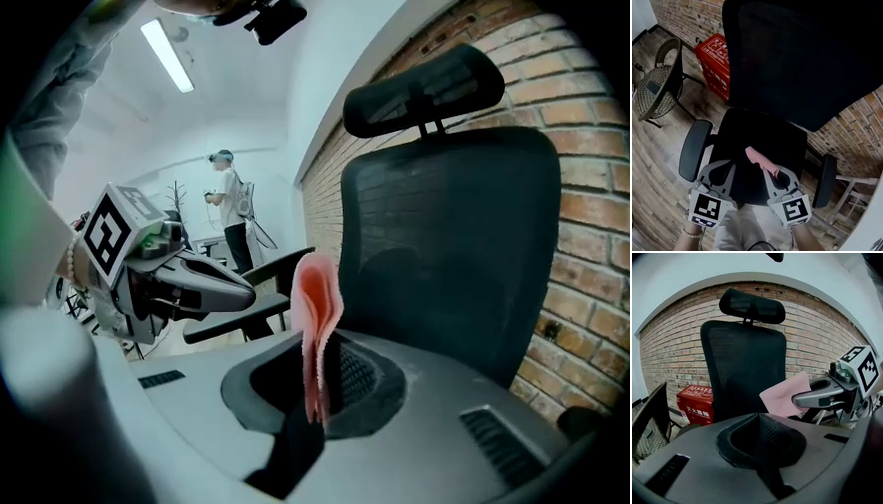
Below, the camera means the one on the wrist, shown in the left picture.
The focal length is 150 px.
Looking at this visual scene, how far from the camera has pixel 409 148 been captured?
30.3cm

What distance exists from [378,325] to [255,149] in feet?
9.682

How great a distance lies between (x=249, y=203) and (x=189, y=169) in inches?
69.46

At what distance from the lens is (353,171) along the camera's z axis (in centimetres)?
41.3

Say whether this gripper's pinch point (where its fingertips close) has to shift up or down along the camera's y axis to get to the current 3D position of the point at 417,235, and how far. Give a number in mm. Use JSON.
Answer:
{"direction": "up", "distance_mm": 86}

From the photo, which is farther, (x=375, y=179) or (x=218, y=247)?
(x=218, y=247)

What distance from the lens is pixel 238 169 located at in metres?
2.152

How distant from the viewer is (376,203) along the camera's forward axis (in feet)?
1.207

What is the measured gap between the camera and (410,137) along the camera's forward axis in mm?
397

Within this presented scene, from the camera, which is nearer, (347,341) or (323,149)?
(347,341)

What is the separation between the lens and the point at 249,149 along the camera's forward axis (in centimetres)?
214.3

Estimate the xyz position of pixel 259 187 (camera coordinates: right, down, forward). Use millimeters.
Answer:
(-998, -1088, 2324)

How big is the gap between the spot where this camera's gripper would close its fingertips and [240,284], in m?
0.100

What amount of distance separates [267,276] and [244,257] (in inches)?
44.71

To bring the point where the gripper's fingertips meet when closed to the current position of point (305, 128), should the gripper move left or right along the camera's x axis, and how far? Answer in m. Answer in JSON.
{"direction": "left", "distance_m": 0.113}

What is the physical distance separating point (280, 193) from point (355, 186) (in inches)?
90.61

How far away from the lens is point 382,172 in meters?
0.355

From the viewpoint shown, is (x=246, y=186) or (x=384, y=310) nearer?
(x=384, y=310)

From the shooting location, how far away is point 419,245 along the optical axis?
27.4 centimetres

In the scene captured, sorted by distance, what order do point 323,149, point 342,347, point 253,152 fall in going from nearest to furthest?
point 342,347 → point 323,149 → point 253,152

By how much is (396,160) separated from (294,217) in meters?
2.328

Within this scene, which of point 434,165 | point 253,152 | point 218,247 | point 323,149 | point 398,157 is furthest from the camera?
point 253,152

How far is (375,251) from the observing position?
0.358 meters

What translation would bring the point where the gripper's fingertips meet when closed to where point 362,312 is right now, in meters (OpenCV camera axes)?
(0.119, 0.107, 0.257)

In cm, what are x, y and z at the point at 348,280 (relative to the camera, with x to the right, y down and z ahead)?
(8.2, 8.4, 41.0)

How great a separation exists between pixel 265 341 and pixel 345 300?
0.356 meters

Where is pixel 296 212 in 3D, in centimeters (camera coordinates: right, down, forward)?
(-38.7, -66.8, 253.6)
